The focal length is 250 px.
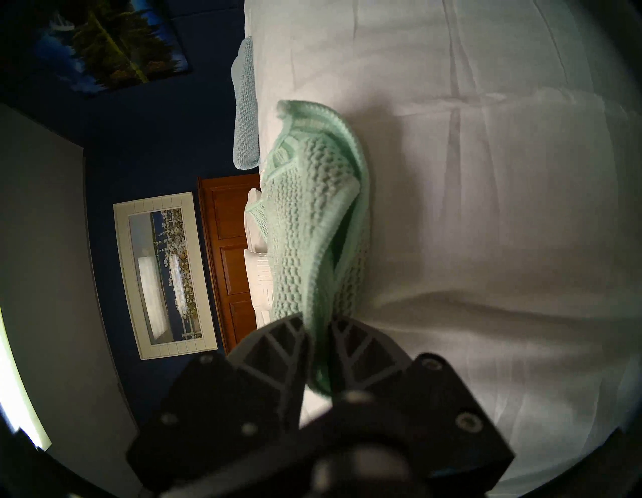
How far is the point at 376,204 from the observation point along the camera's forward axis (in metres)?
0.109

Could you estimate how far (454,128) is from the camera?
91mm

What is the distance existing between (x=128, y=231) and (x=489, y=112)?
259.6 centimetres

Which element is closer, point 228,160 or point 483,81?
point 483,81

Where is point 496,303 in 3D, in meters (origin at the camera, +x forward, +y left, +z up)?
(0.093, -0.073, -0.023)

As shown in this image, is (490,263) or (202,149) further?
(202,149)

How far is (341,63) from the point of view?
0.109 meters

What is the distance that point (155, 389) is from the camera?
6.780 ft

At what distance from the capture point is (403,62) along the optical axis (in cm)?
9.5

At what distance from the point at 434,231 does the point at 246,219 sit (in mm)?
1518

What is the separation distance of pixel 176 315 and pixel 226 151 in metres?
1.511

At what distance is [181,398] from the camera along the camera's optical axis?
0.200 ft

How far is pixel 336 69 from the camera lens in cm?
11.1

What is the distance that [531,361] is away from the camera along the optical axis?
0.090 meters

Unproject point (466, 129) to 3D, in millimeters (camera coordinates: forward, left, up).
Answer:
(89, -58, 47)

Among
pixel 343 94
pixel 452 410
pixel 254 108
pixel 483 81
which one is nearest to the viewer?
pixel 452 410

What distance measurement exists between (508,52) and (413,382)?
0.438 feet

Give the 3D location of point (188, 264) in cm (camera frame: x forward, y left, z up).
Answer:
(208.5, 115.6, -14.9)

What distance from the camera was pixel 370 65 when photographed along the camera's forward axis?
10.2cm

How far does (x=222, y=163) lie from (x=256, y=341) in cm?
223.8

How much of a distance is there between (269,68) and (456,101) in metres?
0.132

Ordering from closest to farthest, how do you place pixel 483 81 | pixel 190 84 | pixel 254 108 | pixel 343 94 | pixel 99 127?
pixel 483 81
pixel 343 94
pixel 254 108
pixel 190 84
pixel 99 127

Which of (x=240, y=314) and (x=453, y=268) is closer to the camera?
(x=453, y=268)
